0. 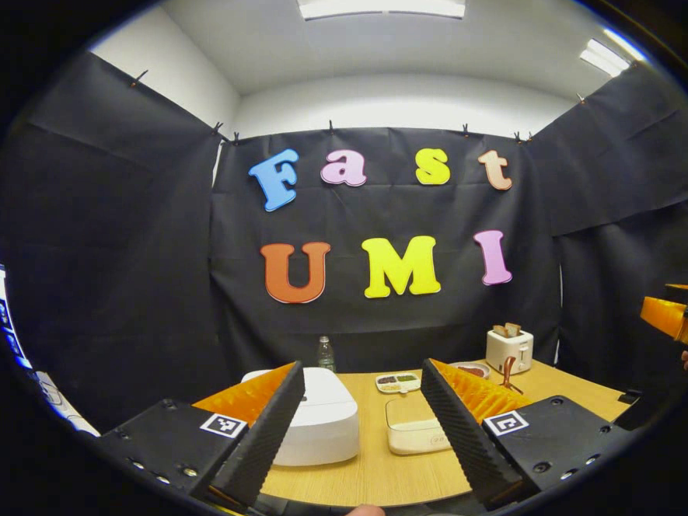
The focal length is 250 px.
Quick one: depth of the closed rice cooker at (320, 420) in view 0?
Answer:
319 mm
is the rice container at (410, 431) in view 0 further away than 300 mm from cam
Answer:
Yes
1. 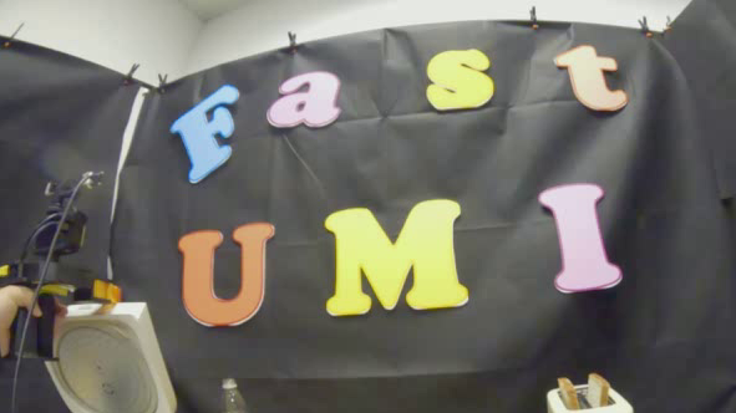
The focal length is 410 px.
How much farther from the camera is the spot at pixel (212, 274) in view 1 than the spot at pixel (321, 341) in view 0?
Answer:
227 mm
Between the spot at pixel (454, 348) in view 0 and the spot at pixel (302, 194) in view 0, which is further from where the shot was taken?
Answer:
The spot at pixel (302, 194) in view 0
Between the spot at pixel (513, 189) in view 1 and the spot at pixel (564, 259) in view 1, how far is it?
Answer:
234 mm
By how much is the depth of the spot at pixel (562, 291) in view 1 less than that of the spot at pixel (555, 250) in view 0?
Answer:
167 mm
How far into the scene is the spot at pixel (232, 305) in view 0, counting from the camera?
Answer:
1033 mm
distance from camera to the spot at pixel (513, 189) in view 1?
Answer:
942 mm
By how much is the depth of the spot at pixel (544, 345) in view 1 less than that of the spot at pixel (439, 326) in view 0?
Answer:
223 mm
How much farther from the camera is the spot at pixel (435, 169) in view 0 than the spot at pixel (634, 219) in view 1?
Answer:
296 mm
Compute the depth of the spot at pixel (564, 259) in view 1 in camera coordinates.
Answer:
834 mm
